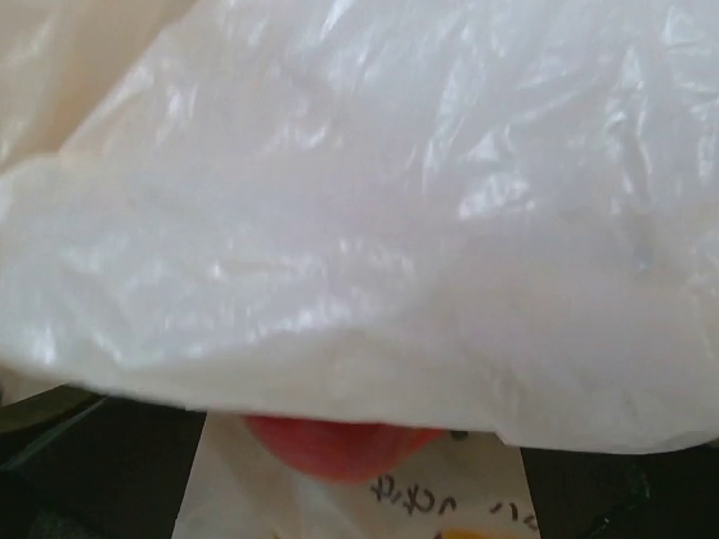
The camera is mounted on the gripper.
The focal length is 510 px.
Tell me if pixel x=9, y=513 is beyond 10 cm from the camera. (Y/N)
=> N.
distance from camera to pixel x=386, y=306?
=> Roughly 9.7 cm.
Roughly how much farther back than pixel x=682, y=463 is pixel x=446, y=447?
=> Roughly 10.4 cm.
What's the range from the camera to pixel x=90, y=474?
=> Roughly 8.6 cm.
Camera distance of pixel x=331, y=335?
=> Roughly 9.7 cm.
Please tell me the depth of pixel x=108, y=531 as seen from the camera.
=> Roughly 9.2 cm.
